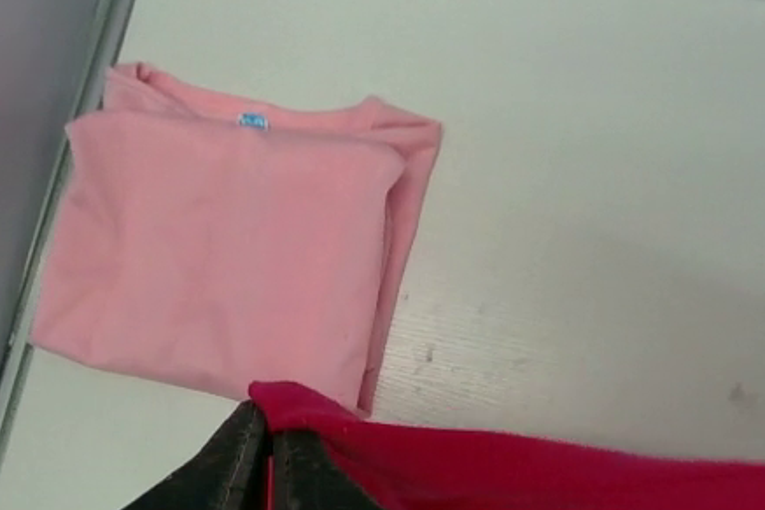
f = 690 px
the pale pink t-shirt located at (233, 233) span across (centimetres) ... 24.7
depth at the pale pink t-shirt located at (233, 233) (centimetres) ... 47.8
